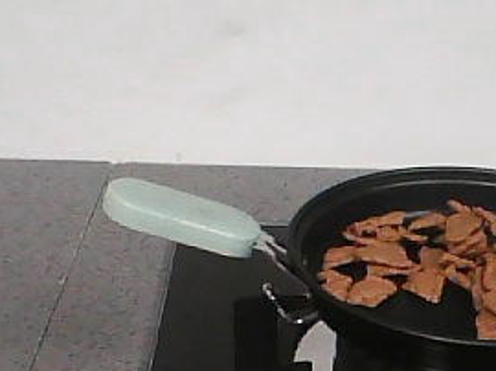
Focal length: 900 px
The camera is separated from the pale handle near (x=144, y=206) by 362 millimeters.
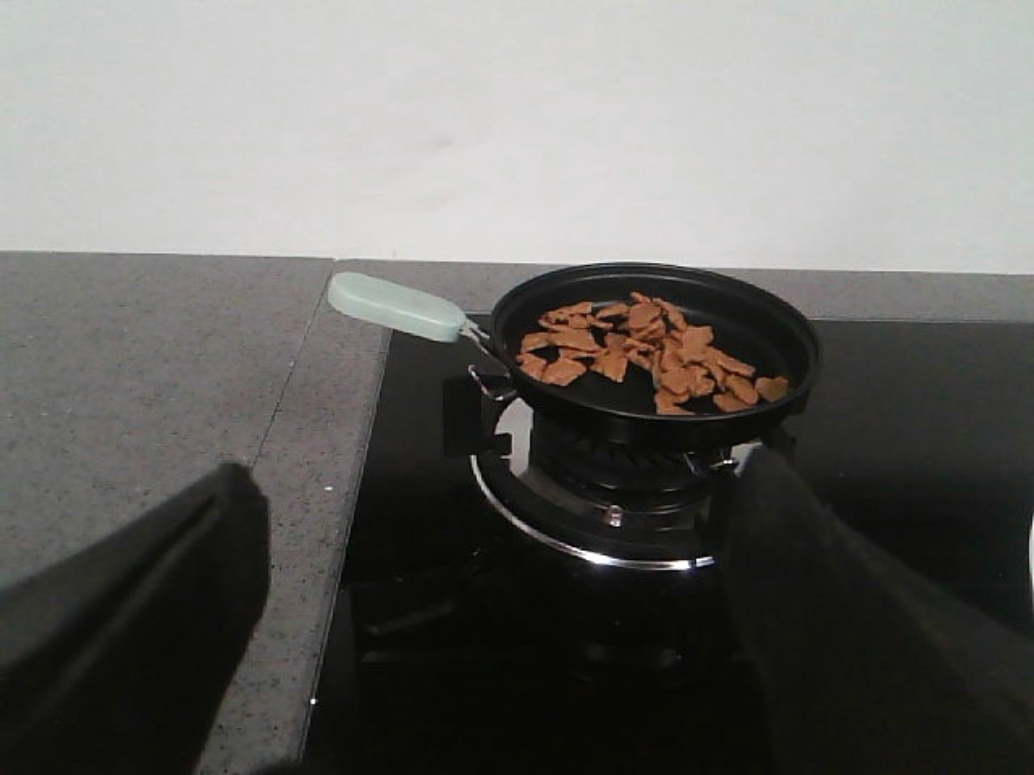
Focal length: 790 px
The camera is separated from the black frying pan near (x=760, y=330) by 444 millimeters.
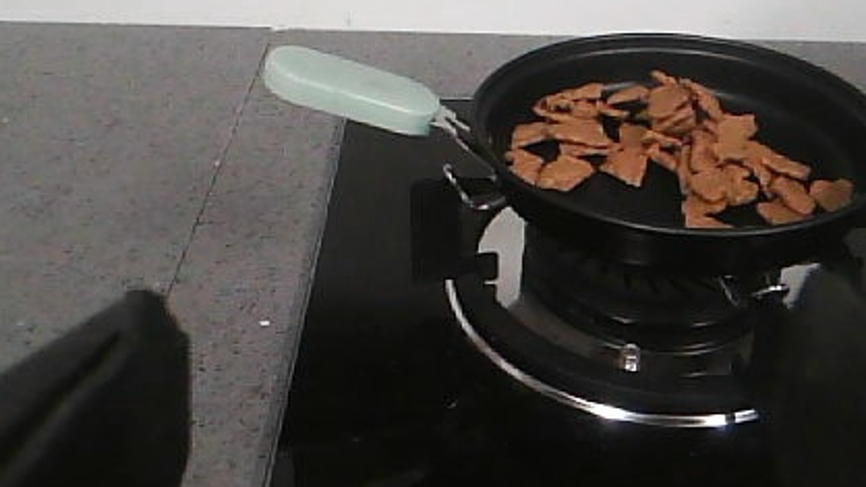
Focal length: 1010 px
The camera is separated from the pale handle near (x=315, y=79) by 363 millimeters.
